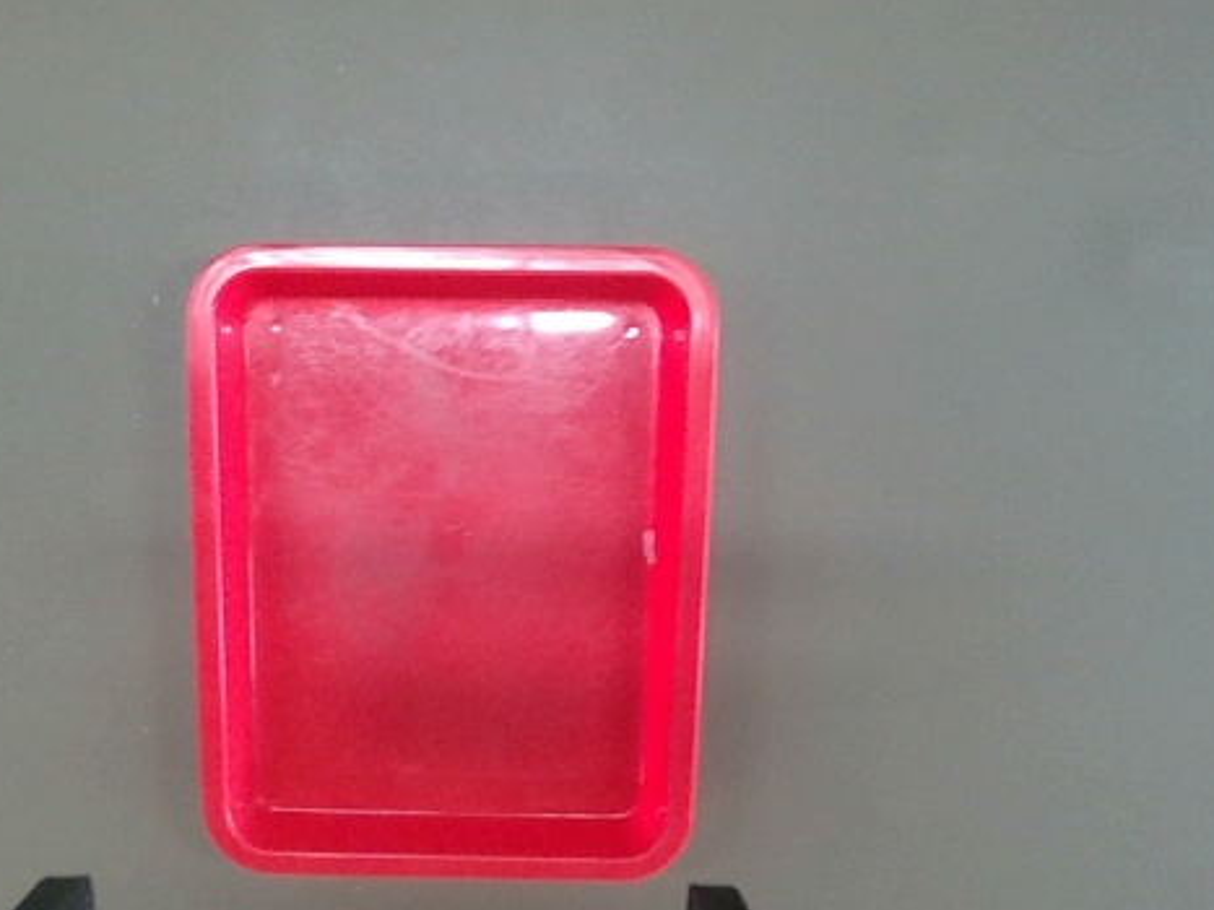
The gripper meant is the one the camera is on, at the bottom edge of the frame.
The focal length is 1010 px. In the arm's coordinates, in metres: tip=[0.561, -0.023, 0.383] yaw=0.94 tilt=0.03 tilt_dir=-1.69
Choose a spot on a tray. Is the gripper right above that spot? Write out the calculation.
Tray: at (448, 562)
Where the gripper would land: (461, 555)
Gap right in the picture ≈ -0.007 m
Gap up in the picture ≈ -0.004 m
Picture right, in the arm's axes = (cos(yaw), sin(yaw)) = (cos(0.94), sin(0.94)) = (0.590, 0.808)
Picture up, in the arm's axes = (-sin(yaw), cos(yaw)) = (-0.808, 0.590)
Move = gap right × picture right + gap up × picture up = -0.007 × (0.590, 0.808) + (-0.004) × (-0.808, 0.590) = (-0.001, -0.008) m
New position = tip + move = (0.561, -0.023) + (-0.001, -0.008) = (0.560, -0.031) m
Length of the move = √((-0.001)² + (-0.008)²) = 0.008 m
Lined up (within 0.02 m)? 0.008 < 0.02, so yes
